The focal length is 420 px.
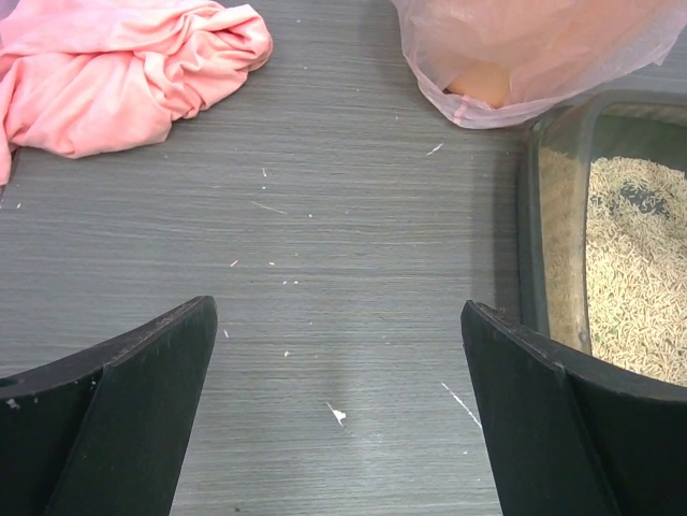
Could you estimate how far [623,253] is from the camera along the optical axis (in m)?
0.420

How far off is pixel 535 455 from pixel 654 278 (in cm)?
41.3

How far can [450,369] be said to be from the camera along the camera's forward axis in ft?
1.245

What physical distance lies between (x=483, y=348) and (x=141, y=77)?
392 millimetres

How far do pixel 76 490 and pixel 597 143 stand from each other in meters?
0.530

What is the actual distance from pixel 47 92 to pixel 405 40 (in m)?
0.332

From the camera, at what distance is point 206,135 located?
17.12 inches

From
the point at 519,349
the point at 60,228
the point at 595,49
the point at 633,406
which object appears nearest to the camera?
the point at 633,406

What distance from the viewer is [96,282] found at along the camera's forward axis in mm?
375

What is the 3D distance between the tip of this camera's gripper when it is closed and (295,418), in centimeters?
23.8

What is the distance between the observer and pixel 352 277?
39.9cm

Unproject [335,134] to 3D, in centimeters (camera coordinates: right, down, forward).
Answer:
(-0.9, -13.4, 45.1)

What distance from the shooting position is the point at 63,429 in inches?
2.69

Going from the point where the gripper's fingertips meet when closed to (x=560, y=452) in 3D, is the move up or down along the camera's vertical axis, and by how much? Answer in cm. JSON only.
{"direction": "down", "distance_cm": 2.1}

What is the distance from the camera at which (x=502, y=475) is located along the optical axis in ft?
0.367

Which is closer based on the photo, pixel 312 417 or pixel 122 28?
pixel 312 417

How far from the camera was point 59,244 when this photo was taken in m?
0.382

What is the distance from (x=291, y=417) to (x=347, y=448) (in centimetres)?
5.3

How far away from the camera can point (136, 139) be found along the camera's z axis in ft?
1.311

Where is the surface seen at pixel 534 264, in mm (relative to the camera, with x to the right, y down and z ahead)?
(161, 4, 355)

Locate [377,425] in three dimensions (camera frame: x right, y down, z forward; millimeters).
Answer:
(29, 141, 358)

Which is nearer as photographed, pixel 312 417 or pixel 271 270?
pixel 312 417

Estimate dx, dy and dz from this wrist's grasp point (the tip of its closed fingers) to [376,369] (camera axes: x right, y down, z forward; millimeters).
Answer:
(31, 80, 224)

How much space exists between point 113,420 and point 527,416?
3.56 inches

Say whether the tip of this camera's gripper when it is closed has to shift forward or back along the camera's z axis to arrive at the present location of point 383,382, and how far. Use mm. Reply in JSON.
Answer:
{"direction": "forward", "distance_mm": 221}

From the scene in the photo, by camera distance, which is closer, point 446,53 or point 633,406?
point 633,406

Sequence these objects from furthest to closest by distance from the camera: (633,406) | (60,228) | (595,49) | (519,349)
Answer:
(60,228), (595,49), (519,349), (633,406)
